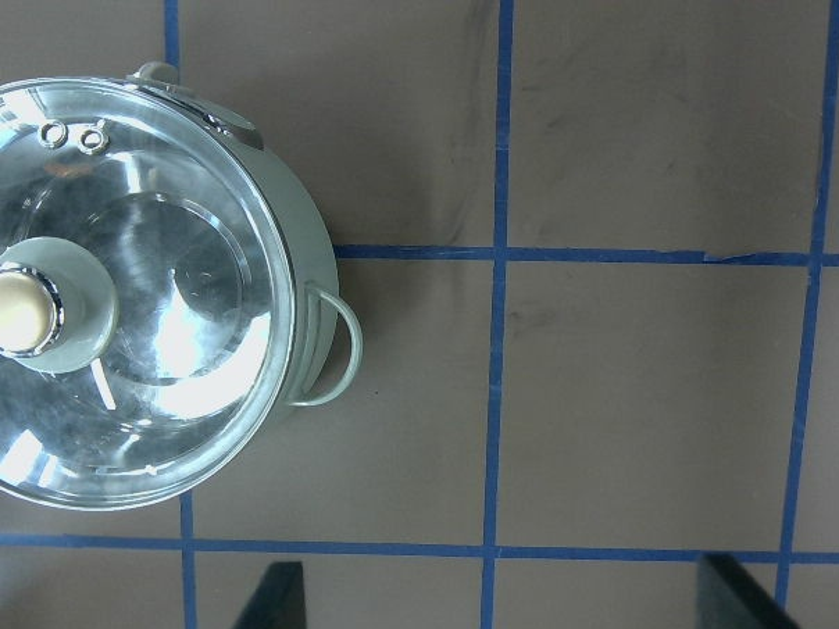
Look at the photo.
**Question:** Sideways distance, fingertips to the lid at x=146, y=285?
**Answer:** 195 mm to the left or so.

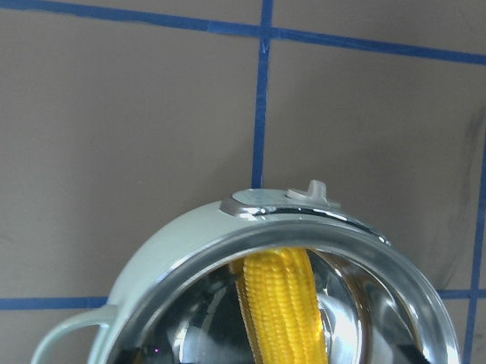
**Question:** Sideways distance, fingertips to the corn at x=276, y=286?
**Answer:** 18 mm to the right or so.

